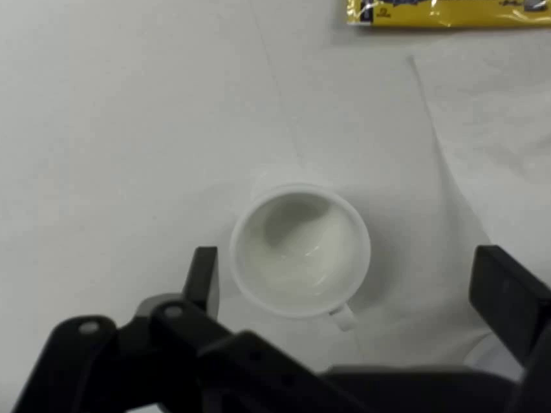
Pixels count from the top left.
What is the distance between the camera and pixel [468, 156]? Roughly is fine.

roughly 25cm

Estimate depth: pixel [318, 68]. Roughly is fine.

roughly 24cm

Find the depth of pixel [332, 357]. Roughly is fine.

roughly 28cm

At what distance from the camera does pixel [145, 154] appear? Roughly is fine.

roughly 25cm

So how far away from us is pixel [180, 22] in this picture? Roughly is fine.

roughly 23cm

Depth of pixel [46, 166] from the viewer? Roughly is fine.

roughly 25cm

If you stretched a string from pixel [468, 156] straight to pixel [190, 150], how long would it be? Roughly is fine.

roughly 14cm

